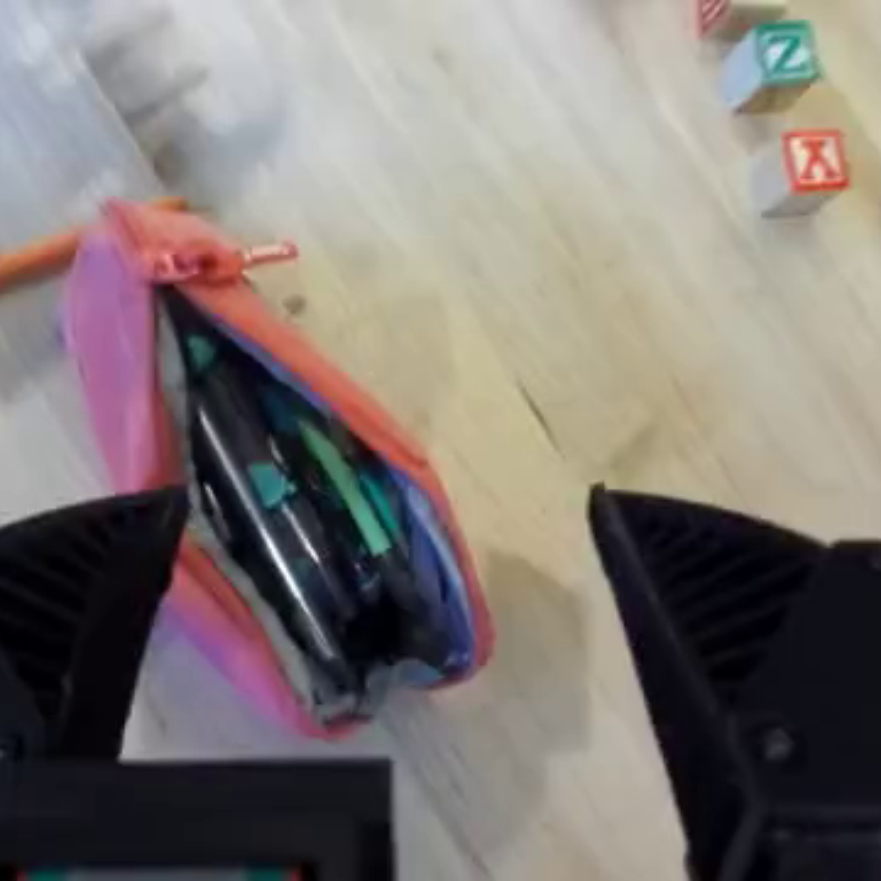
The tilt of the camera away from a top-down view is 13°.
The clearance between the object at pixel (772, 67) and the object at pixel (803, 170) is 0.022 meters.
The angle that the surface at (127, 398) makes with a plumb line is 29°.
